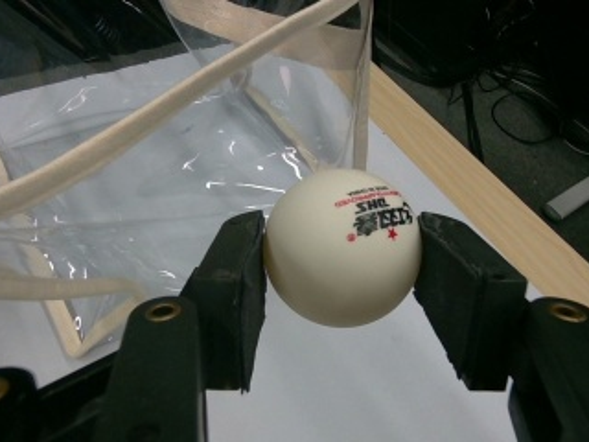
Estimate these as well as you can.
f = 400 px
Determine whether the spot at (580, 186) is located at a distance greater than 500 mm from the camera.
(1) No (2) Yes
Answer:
2
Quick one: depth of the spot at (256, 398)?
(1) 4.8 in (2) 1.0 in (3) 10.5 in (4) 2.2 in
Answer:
3
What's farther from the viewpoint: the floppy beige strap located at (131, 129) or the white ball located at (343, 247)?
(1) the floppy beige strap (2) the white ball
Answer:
1
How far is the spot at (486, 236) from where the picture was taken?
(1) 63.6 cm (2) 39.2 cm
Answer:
2
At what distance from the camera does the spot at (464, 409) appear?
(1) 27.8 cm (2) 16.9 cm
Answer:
1
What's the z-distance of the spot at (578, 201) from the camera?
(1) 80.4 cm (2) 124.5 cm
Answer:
2
